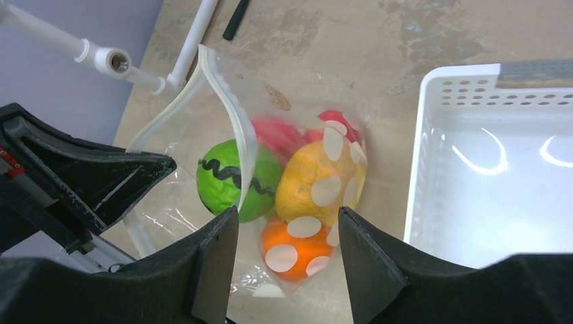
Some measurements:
Is the camera closer to the spot at pixel column 330, row 79 than to the spot at pixel column 340, row 158? (Y/N)
N
Is the camera closer to the spot at pixel column 277, row 162 than to the spot at pixel column 370, row 303? (Y/N)
N
Is the camera closer to the spot at pixel column 55, row 197 than to the spot at pixel column 246, row 23? (Y/N)
Y
How far is the spot at pixel column 274, row 227 from where the picture was taken in cm? Tell me briefly.
The distance from the camera to the spot at pixel column 274, row 227 is 26.5 cm.
